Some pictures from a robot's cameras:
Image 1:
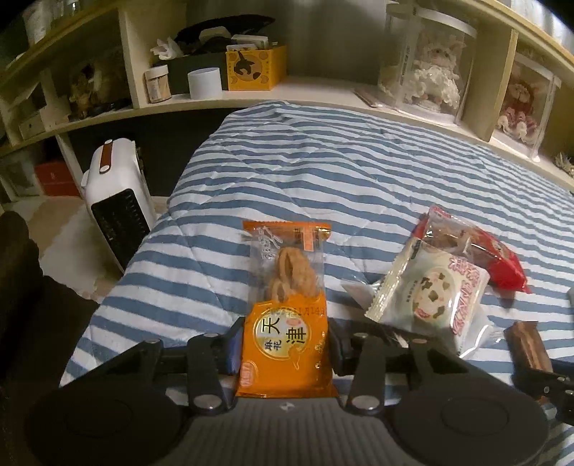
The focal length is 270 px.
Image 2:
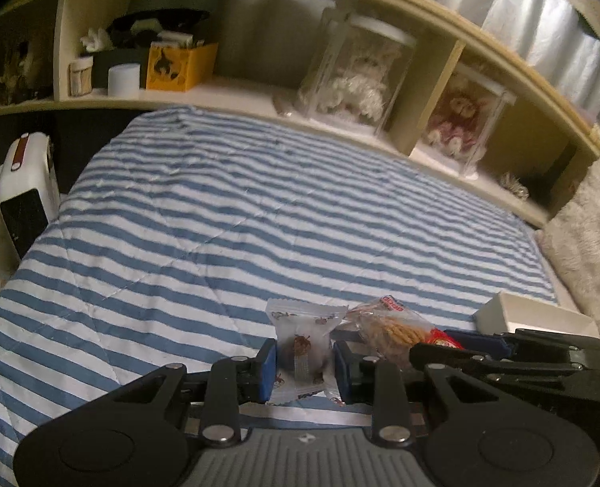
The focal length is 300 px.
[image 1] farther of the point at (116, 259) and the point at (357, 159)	The point at (116, 259)
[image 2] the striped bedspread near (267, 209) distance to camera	31.3 cm
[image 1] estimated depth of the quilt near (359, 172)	26.5 cm
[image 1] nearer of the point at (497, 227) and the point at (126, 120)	The point at (497, 227)
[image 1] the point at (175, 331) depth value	15.4 cm
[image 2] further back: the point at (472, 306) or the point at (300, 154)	The point at (300, 154)
